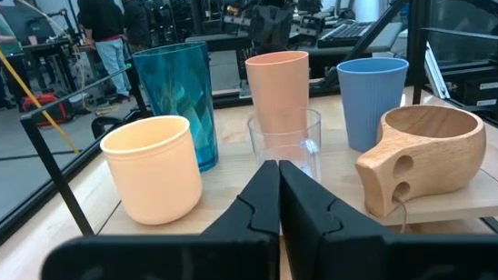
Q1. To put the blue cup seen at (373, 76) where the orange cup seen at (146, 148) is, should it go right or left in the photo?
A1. left

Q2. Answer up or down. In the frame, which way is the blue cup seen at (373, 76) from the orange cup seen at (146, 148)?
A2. up

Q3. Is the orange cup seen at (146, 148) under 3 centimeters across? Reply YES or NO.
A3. NO

